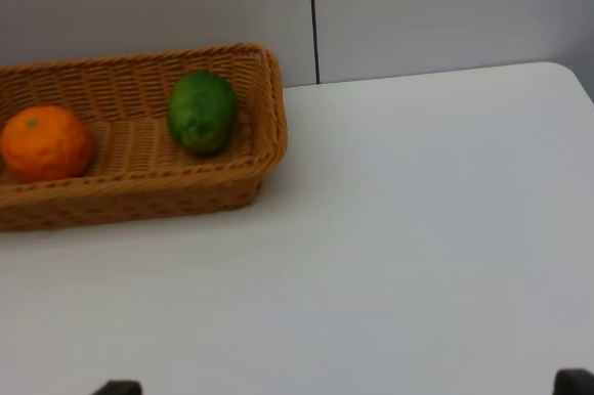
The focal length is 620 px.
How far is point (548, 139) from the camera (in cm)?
53.6
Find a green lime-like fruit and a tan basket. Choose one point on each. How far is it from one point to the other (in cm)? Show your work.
Green lime-like fruit: pixel (203, 97), depth ≈ 49.0 cm
Tan basket: pixel (139, 176), depth ≈ 44.8 cm
Gap across the image ≈ 7.7 cm
Depth gap = 49.0 − 44.8 = 4.2 cm
Straight-line distance = √(gap across the image² + depth gap²) = √(7.7² + 4.2²) = 8.8 cm
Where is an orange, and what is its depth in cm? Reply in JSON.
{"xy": [46, 145], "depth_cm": 47.9}
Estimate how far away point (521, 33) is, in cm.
59.6
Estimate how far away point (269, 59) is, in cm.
53.2
